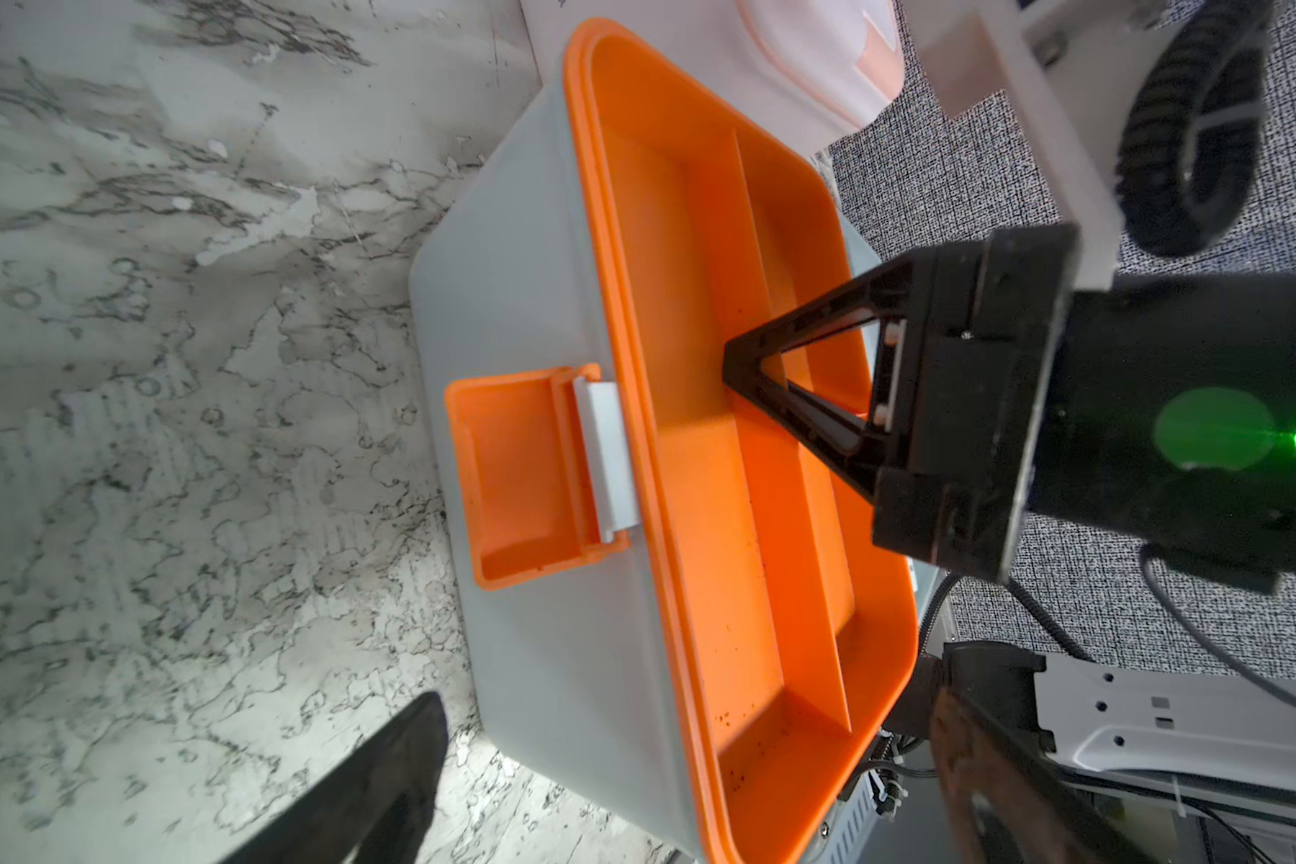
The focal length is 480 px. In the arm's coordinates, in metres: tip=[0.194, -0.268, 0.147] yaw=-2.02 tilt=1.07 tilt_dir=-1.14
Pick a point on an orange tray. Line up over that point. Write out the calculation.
Orange tray: at (790, 613)
Where the gripper would land: (407, 654)
Offset right in the image ≈ 0.098 m
Offset up in the image ≈ 0.013 m
Image right, in the arm's axes = (cos(yaw), sin(yaw)) = (cos(-2.02), sin(-2.02)) = (-0.434, -0.901)
Image up, in the arm's axes = (-sin(yaw), cos(yaw)) = (0.901, -0.434)
Move = offset right * image right + offset up * image up = 0.098 * (-0.434, -0.901) + 0.013 * (0.901, -0.434) = (-0.031, -0.094) m
New position = tip + move = (0.194, -0.268) + (-0.031, -0.094) = (0.163, -0.362) m
Distance to move = sqrt((-0.031)^2 + (-0.094)^2) = 0.099 m
Lined up before the move (within 0.02 m)? 0.099 >= 0.02, so no
